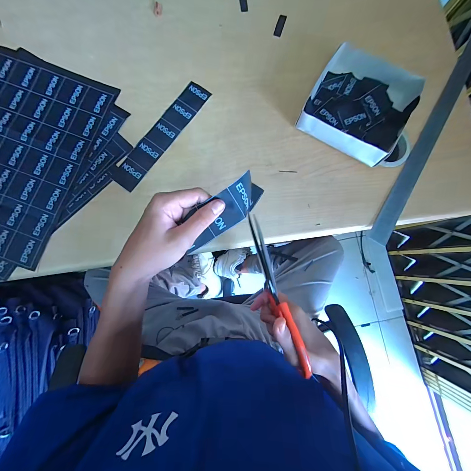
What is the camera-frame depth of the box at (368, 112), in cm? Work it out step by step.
Opposite edges: (385, 60), (339, 151)
Actual size across the view ~ 15.0 cm
Size in the image = sqrt((385 - 339)**2 + (151 - 60)**2) = 102 px
Focal length ~ 220 px
Depth = focal length * actual size / size in the image = 220 * 15.0 / 102 = 32.4 cm
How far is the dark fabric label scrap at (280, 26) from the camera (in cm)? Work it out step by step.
Opposite edges: (283, 15), (276, 36)
Actual size across the view ~ 3.8 cm
Size in the image = sqrt((283 - 276)**2 + (36 - 15)**2) = 22 px
Depth = focal length * actual size / size in the image = 220 * 3.8 / 22 = 38.0 cm
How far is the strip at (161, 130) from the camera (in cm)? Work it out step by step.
Opposite edges: (201, 86), (118, 184)
Actual size across the view ~ 19.4 cm
Size in the image = sqrt((201 - 118)**2 + (184 - 86)**2) = 128 px
Depth = focal length * actual size / size in the image = 220 * 19.4 / 128 = 33.3 cm
